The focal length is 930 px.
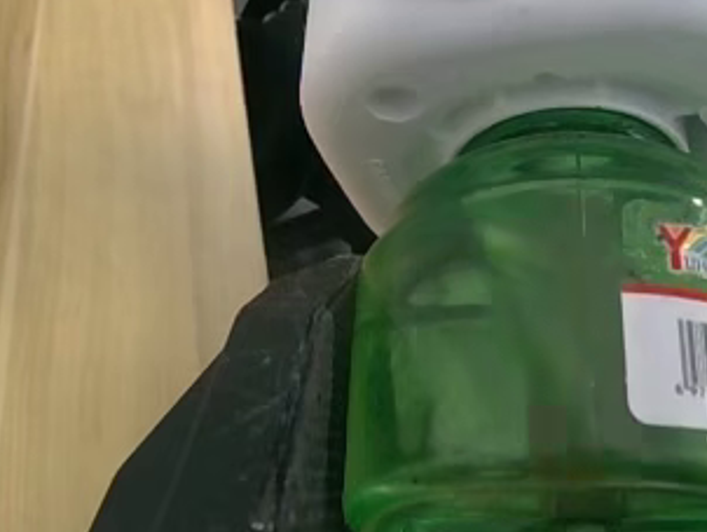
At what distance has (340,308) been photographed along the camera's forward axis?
0.083 meters

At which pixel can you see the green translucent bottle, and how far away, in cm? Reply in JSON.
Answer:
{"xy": [581, 383], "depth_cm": 6.4}

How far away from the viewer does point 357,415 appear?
0.076 metres

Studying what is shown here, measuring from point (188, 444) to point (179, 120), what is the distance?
14.73 inches

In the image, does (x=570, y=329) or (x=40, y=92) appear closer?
(x=570, y=329)

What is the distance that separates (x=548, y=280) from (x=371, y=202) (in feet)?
0.130

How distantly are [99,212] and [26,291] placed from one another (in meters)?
0.054

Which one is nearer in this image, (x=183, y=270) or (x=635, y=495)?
(x=635, y=495)

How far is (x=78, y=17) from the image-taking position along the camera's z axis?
0.445 m

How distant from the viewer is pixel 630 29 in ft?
0.259

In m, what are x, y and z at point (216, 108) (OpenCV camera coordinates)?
(-0.064, -0.075, 0.452)

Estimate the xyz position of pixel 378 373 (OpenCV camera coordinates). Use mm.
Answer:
(2, 9, 75)

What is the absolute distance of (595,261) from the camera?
0.225 ft

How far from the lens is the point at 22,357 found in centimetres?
29.8

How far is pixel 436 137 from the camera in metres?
0.095

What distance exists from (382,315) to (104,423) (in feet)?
0.770

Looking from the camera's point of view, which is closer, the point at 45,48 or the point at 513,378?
the point at 513,378

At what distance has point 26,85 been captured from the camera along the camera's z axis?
0.393m
